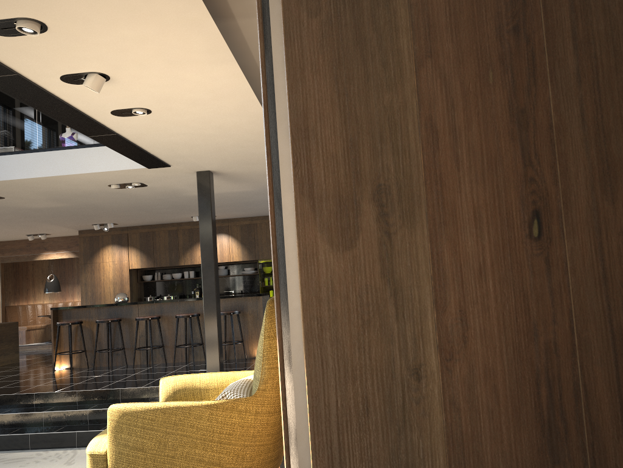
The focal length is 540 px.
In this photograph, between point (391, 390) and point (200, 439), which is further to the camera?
point (200, 439)

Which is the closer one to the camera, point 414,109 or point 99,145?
point 414,109

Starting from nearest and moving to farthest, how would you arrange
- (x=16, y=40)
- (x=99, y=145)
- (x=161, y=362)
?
(x=16, y=40)
(x=99, y=145)
(x=161, y=362)

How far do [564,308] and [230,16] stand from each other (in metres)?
3.24

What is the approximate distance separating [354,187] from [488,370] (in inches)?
20.1

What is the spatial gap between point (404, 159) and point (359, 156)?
0.34 ft

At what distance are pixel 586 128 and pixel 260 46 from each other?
78 cm

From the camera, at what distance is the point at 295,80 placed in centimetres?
128

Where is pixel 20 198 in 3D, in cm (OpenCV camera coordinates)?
(-433, -64, 802)

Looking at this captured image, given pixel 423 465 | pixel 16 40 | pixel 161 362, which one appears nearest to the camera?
pixel 423 465

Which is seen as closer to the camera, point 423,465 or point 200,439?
point 423,465

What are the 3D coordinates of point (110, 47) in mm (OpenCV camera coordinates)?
(-1258, -1209, 3375)

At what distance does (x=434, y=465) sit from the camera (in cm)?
119

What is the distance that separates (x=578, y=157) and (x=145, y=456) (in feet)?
6.67

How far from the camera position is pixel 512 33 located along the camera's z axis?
1246 mm

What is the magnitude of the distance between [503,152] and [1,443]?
273 inches

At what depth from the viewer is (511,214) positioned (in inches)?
47.9

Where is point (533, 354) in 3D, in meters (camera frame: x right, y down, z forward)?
(0.49, 0.25, 1.19)

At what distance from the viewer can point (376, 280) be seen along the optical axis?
1.23 meters

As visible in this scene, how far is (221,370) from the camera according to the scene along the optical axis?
6.84 m

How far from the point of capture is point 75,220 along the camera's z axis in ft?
34.8

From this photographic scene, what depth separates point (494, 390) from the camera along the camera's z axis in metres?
1.19

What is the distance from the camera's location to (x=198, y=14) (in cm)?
304
